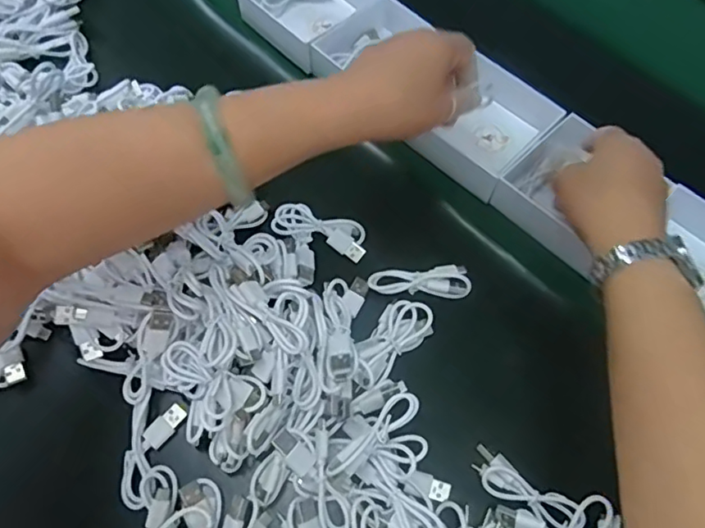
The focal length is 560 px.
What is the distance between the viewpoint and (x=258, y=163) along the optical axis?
30.8 cm

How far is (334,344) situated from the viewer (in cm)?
35.2

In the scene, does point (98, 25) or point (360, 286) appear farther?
point (98, 25)

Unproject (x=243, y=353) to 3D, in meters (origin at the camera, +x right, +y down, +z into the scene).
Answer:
(-0.068, 0.056, 0.349)

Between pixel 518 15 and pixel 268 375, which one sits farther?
pixel 518 15

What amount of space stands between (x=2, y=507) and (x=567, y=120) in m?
0.522

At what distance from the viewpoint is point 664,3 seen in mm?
861

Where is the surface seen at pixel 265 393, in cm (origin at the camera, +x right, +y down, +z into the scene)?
(-5.5, 8.1, 35.0)

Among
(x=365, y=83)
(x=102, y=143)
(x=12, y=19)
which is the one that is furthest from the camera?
(x=12, y=19)

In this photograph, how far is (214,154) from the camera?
0.291m

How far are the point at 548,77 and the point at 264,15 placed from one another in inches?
27.12

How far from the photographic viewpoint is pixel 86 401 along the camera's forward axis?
1.370ft

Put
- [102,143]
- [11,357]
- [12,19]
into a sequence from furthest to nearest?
1. [12,19]
2. [11,357]
3. [102,143]

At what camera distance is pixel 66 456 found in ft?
1.368

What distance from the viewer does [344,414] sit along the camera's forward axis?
351 millimetres

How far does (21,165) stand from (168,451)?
20.1 centimetres

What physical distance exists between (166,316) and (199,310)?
0.021 m

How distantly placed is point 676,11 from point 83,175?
0.919 metres

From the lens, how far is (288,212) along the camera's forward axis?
1.411 ft

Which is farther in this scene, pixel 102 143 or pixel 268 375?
pixel 268 375

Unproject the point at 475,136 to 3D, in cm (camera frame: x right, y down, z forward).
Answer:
(10.8, -11.1, 48.6)

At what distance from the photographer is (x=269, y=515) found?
13.61 inches

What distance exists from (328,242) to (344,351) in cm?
10.2
